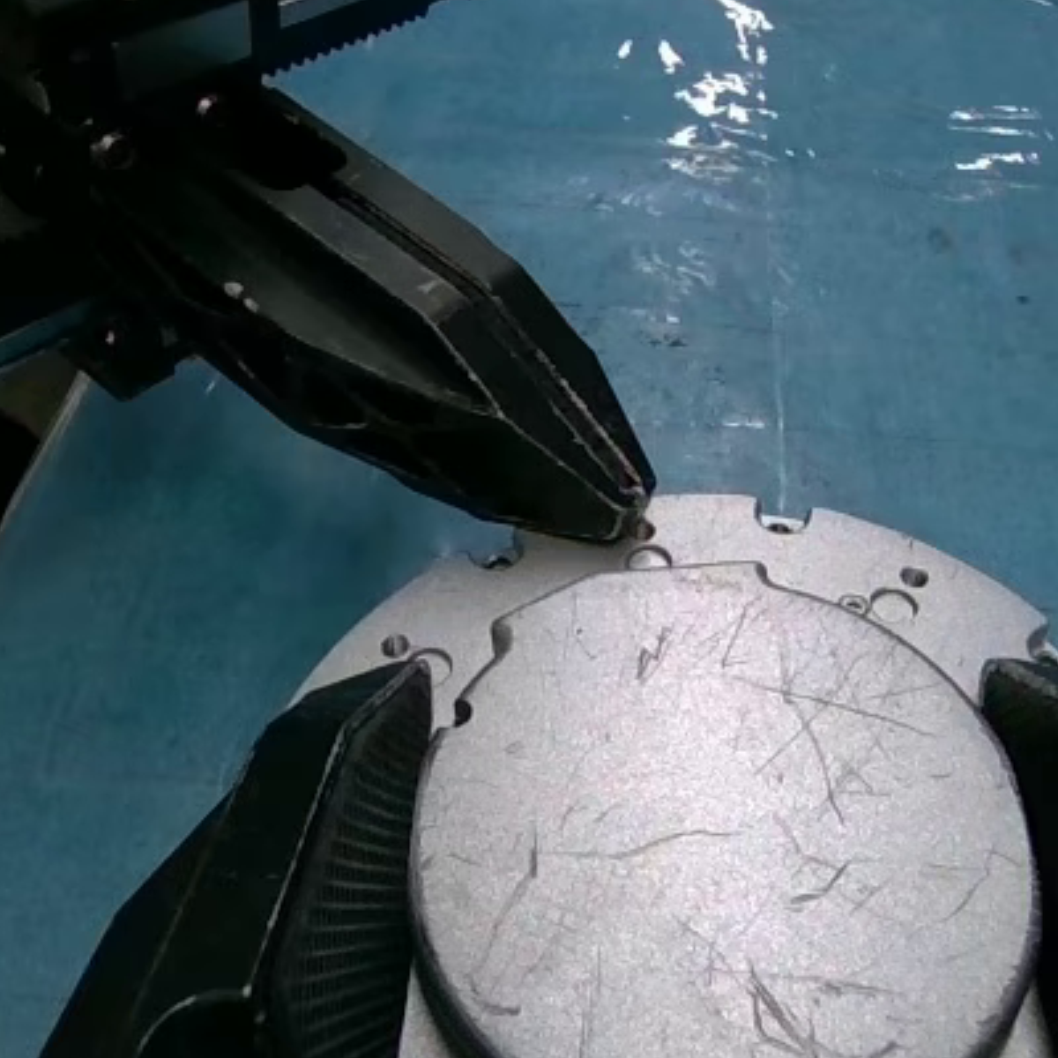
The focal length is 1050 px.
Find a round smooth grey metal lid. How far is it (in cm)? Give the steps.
Location: (720, 858)
Edge pixels: (440, 750), (1005, 1027)
Span in the image = sqrt((1005 - 440)**2 + (1027 - 750)**2) = 629 px
True span ~ 4.9 cm
Distance = focal length * true span / span in the image = 1050 * 4.9 / 629 = 8.2 cm
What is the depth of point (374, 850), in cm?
8.1
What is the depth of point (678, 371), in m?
0.208
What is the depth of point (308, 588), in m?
0.172
